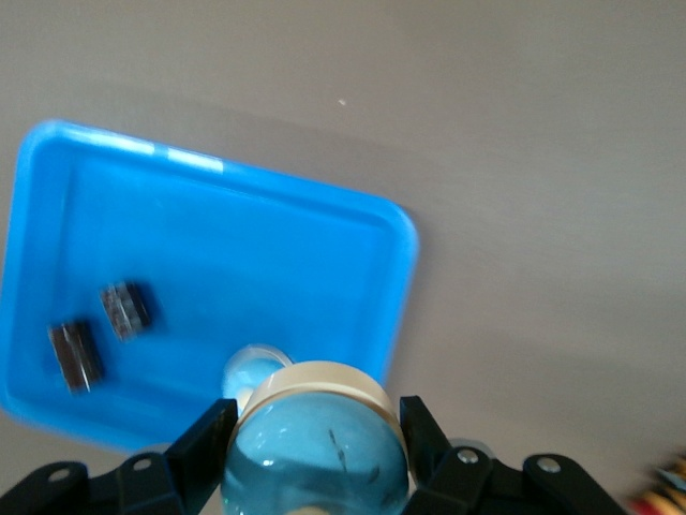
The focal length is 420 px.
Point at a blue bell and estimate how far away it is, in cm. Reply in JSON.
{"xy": [317, 452], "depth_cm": 11.4}
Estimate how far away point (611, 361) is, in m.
0.346
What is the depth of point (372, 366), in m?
0.332
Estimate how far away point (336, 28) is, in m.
0.331
